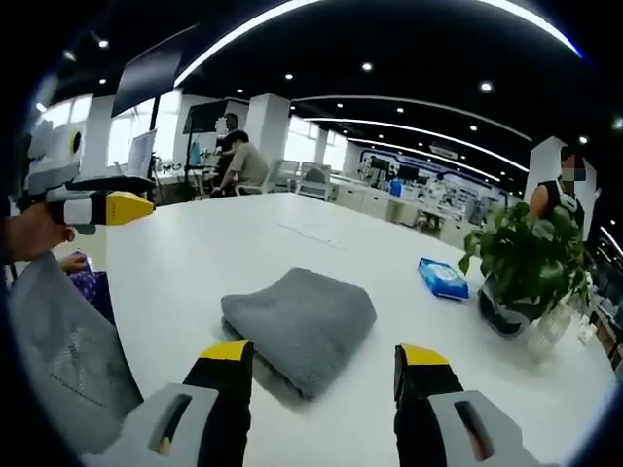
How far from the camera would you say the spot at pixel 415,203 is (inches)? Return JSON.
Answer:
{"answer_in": 111.6}
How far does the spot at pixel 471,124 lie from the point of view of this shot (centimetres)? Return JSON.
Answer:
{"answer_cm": 287.0}
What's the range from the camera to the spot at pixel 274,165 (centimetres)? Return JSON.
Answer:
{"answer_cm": 208.4}
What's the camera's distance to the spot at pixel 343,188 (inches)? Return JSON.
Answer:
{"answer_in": 113.4}
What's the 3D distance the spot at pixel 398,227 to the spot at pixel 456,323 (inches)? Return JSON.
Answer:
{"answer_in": 30.9}
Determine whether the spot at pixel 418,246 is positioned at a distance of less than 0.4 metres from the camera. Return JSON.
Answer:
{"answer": false}
